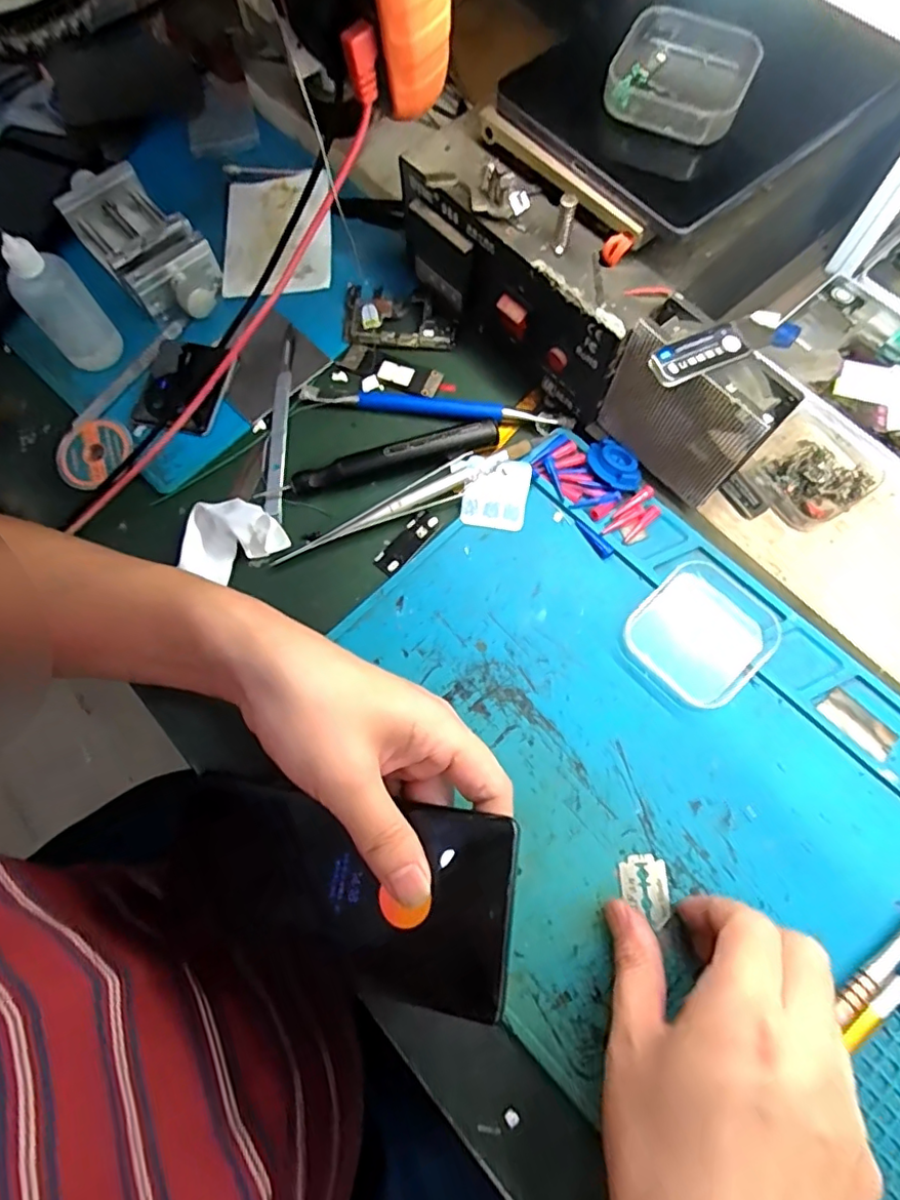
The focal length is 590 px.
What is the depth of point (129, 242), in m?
0.376
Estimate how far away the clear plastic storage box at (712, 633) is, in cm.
31.3
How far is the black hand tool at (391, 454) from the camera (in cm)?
34.8
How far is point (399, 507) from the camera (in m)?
0.337
